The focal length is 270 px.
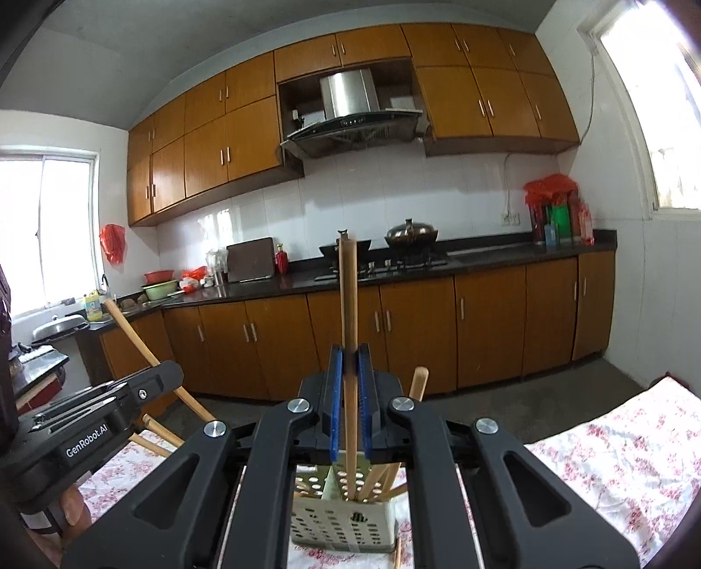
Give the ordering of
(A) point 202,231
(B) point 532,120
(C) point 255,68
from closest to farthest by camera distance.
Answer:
(B) point 532,120
(C) point 255,68
(A) point 202,231

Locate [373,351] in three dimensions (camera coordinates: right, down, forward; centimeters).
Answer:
(11.9, 34.6, 136.5)

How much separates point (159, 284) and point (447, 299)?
6.985 feet

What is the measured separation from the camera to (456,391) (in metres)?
1.384

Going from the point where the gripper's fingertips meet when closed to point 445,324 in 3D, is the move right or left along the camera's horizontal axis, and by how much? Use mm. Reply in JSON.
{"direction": "right", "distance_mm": 474}

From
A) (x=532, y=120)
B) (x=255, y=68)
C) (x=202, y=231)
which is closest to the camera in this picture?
(x=532, y=120)

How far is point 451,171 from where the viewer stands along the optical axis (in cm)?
164.5

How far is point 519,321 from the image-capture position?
1.215 metres

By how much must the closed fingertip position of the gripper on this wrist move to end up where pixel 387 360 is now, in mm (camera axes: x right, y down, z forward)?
(194, 359, 1235)

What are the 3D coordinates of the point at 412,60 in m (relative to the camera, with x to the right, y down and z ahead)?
(0.387, -1.388, 1.216)

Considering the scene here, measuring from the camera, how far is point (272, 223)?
1905 millimetres

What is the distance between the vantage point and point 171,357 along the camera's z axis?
61.81 inches

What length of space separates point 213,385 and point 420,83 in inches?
92.41

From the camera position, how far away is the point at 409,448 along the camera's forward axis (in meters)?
0.065

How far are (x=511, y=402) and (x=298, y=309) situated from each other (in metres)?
1.251

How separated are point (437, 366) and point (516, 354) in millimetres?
459

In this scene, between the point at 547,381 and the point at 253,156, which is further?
the point at 253,156

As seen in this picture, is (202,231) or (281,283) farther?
(202,231)

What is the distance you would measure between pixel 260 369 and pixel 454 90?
2.034m

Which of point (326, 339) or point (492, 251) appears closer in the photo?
point (326, 339)

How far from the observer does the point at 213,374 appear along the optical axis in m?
1.574

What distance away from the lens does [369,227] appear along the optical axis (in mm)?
1799

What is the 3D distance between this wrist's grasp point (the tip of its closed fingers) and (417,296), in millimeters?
1197

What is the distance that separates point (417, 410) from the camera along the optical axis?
0.241ft

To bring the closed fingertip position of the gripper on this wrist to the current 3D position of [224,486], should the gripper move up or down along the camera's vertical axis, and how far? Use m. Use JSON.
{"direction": "down", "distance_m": 0.017}

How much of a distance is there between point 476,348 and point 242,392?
1.428 meters

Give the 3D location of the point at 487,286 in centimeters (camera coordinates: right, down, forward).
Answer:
(67.7, 1.0, 121.6)
